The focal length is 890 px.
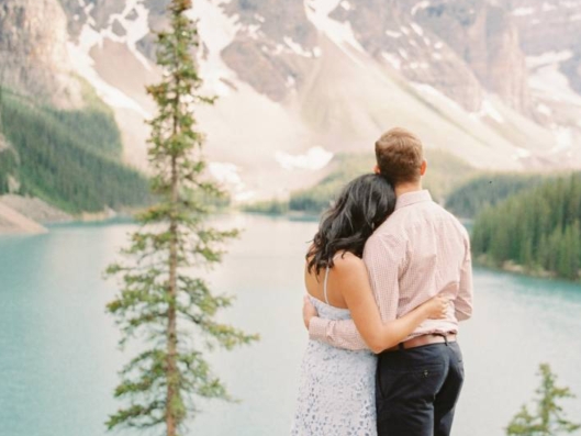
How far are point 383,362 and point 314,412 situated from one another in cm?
60

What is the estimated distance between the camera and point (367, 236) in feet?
19.5

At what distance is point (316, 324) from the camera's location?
6027mm

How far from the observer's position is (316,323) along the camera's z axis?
237 inches

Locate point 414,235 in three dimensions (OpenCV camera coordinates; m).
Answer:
(0.84, 0.12, 5.92)

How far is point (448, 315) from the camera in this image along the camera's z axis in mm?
6061

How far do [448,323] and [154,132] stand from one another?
13619mm

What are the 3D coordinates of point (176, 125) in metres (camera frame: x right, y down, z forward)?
(-2.29, -1.89, 18.59)

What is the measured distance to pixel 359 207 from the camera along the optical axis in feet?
19.5

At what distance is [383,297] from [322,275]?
0.47 metres

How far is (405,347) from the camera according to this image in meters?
5.85

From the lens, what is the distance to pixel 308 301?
243 inches

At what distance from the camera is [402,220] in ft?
19.4

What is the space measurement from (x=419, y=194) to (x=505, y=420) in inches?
1403

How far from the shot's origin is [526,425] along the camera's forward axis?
19.9 metres

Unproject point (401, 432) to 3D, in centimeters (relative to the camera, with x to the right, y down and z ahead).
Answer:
(73, 141, 582)
